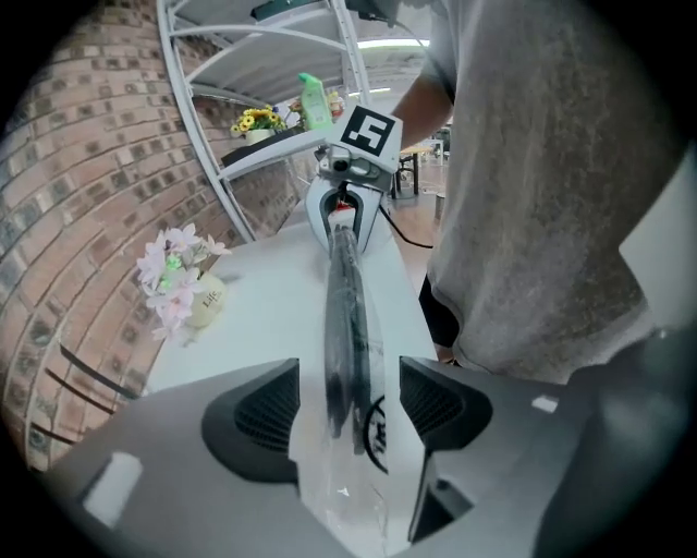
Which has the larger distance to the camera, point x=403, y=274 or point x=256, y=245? point x=256, y=245
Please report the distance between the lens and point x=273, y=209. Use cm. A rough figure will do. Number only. 97
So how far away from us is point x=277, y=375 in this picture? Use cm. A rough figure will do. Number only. 6
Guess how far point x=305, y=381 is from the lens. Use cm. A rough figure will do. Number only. 19
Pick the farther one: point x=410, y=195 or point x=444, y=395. point x=410, y=195
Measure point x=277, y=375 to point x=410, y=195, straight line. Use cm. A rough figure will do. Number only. 312
